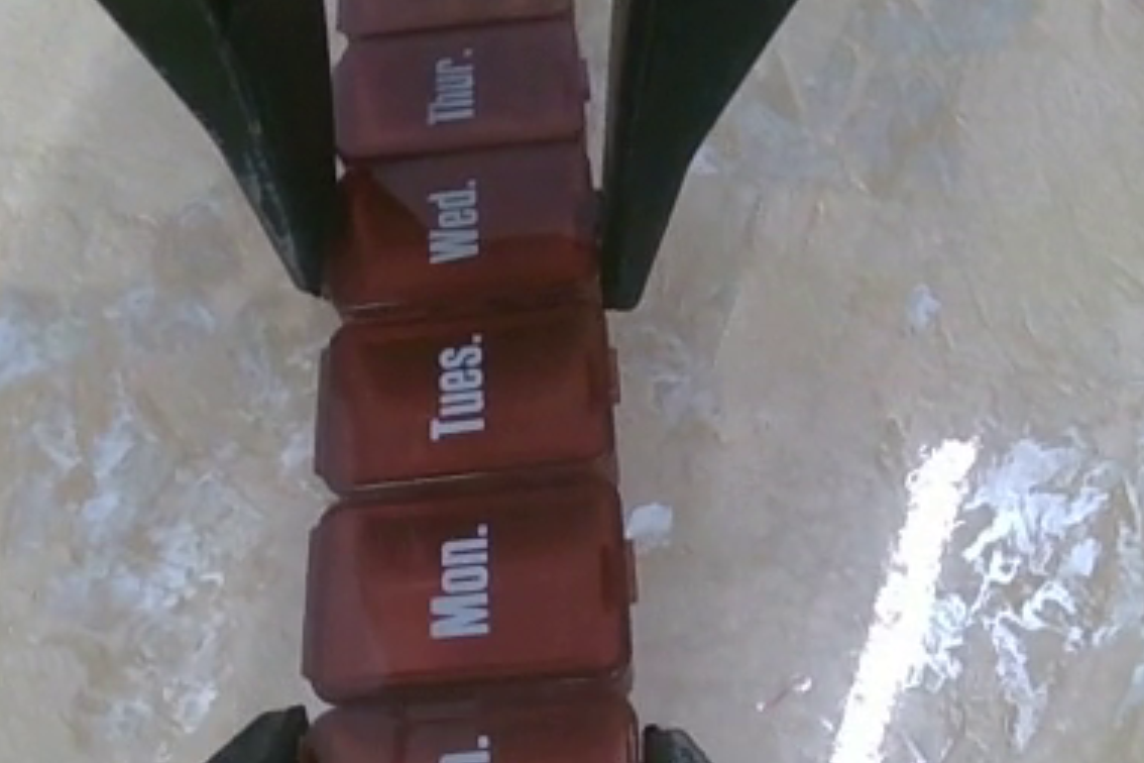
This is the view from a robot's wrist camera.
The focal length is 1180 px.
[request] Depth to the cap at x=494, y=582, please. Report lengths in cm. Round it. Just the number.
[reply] 14
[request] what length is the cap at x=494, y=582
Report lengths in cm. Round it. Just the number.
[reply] 4
